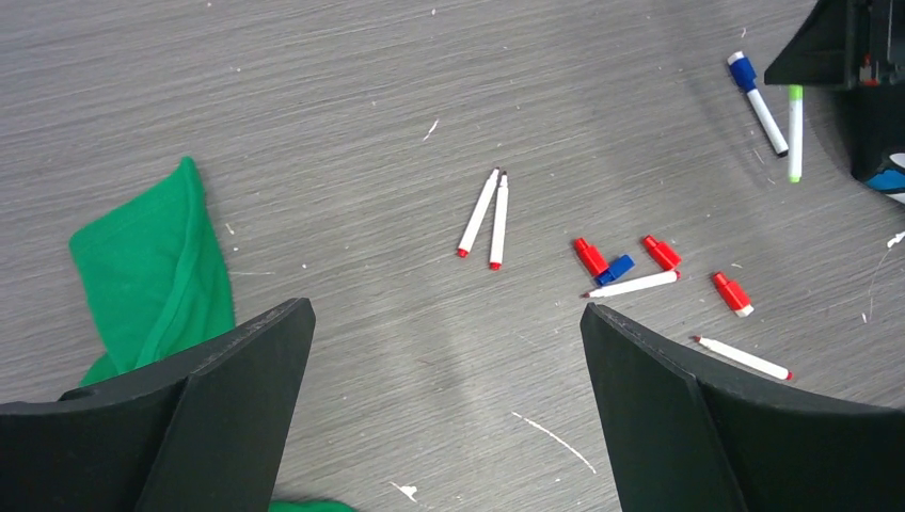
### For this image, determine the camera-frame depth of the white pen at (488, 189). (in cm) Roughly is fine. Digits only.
39

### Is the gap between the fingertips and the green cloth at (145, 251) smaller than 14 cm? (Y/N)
N.

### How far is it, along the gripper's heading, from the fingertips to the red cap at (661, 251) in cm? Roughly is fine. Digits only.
17

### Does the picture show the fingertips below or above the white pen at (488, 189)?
Below.

